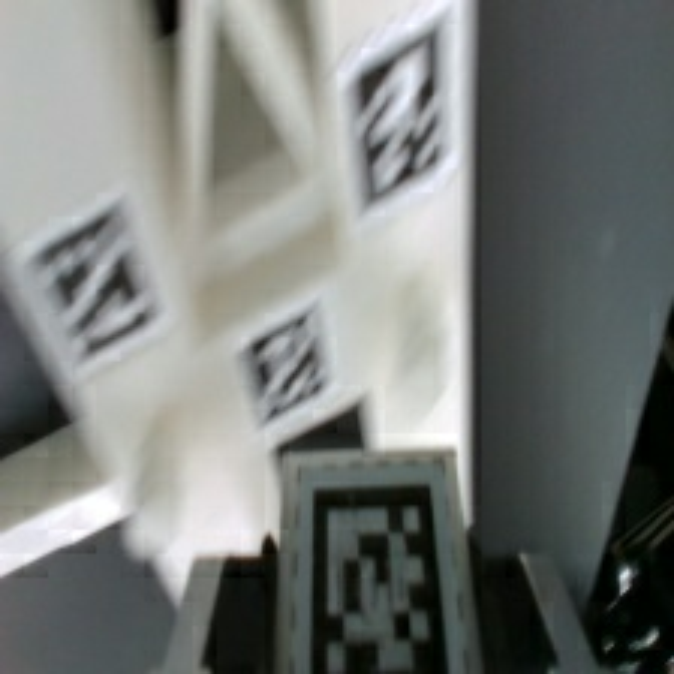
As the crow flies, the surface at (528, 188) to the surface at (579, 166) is 3.2 cm.
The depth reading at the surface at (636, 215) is 29.5 cm.
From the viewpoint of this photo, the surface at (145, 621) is 36.5 cm away.
